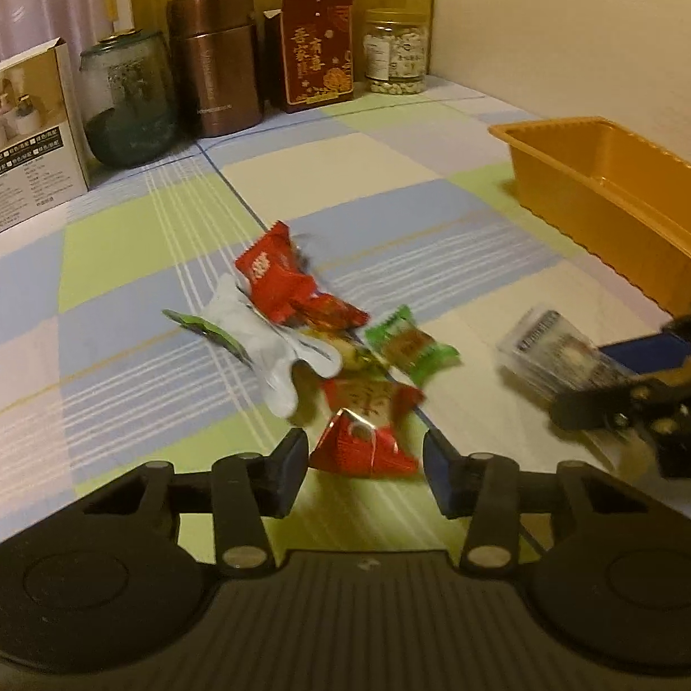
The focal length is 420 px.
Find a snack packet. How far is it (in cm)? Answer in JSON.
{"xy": [407, 346], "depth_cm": 21.6}
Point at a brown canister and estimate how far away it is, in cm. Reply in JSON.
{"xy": [211, 25], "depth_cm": 36.5}
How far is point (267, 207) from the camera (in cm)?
33.9
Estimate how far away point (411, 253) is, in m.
0.291
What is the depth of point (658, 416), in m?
0.118
